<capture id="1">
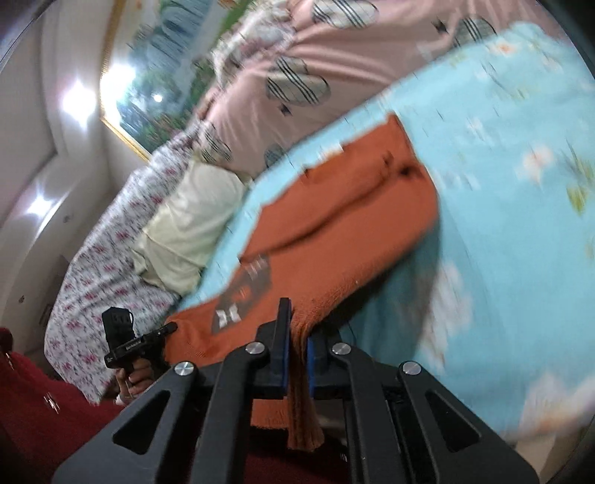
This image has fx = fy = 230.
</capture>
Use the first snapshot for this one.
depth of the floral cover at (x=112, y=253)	26.3 inches
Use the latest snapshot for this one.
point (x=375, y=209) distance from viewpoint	12.2 inches
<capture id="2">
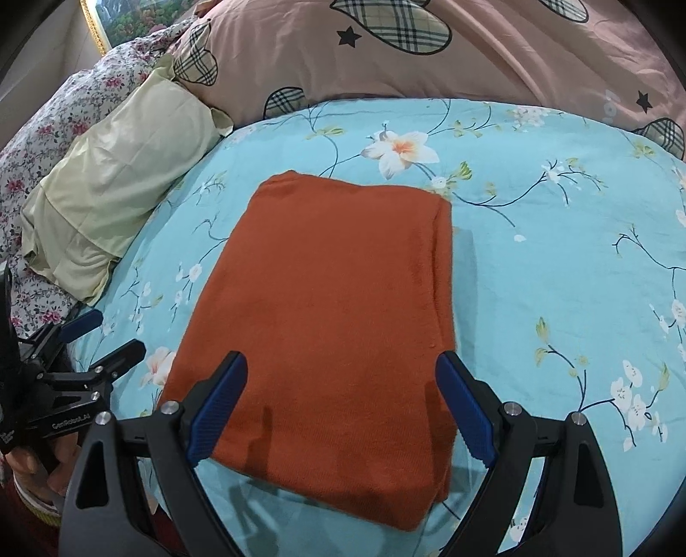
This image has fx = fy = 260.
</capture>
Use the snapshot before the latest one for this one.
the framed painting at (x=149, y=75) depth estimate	33.4 inches
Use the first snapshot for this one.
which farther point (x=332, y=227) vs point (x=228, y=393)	point (x=332, y=227)
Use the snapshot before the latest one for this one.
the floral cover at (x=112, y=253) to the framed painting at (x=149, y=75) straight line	41.7 inches
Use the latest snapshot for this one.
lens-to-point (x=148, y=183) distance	17.5 inches
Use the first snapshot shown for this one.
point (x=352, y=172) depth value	17.3 inches
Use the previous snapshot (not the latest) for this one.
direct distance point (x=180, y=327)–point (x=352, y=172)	18.1 inches
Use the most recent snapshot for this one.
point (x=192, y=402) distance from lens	3.0 inches
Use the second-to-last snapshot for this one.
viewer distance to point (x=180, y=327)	15.1 inches
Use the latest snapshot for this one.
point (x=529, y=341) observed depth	6.0 inches
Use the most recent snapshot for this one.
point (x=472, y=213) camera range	9.7 inches
